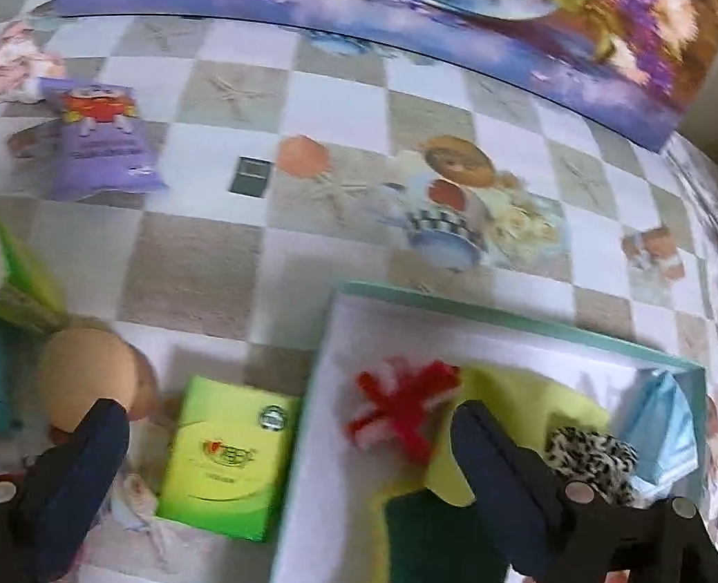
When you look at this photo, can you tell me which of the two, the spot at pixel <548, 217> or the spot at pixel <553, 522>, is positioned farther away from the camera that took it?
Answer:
the spot at pixel <548, 217>
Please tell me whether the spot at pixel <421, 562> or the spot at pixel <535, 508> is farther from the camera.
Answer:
the spot at pixel <421, 562>
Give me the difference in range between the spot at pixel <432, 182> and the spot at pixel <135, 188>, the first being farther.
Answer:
6 cm
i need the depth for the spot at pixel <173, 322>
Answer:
19 cm
